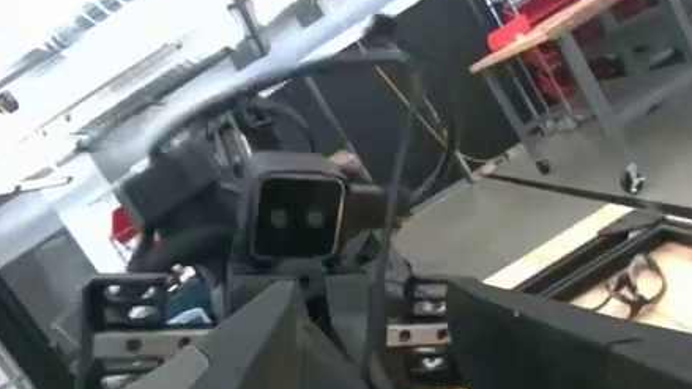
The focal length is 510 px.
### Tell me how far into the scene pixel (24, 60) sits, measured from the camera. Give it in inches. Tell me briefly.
The range from the camera to pixel (24, 60) is 159.3 in.

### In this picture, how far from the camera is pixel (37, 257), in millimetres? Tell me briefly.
Measured from the camera, pixel (37, 257) is 4620 mm away.

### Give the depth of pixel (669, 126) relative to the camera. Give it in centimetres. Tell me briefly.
Along the camera's viewing axis, pixel (669, 126) is 332.6 cm out.

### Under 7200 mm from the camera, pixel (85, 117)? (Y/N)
Y

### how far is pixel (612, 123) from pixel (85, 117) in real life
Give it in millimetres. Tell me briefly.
Taking depth into account, pixel (85, 117) and pixel (612, 123) are 4256 mm apart.

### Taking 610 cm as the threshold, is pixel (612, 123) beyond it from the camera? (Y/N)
N

